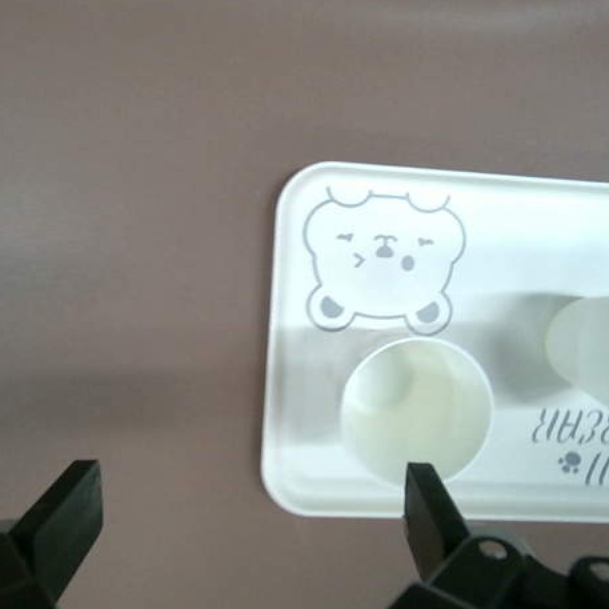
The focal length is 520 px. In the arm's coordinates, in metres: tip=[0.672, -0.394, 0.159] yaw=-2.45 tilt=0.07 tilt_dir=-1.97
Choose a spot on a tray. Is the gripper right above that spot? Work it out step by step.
Tray: pixel (295, 369)
Spot straight below the gripper: (252, 379)
Gap right in the image: about 0.027 m
Gap up in the image: about 0.006 m
Image right, in the arm's axes = (cos(yaw), sin(yaw)) = (cos(-2.45), sin(-2.45)) = (-0.770, -0.638)
Image up, in the arm's axes = (-sin(yaw), cos(yaw)) = (0.638, -0.770)
Move = gap right * image right + gap up * image up = 0.027 * (-0.770, -0.638) + 0.006 * (0.638, -0.770) = (-0.017, -0.022) m
New position = tip + move = (0.672, -0.394) + (-0.017, -0.022) = (0.655, -0.416) m
Length of the move = sqrt((-0.017)^2 + (-0.022)^2) = 0.028 m
Lined up (within 0.02 m)? 0.028 >= 0.02, so no
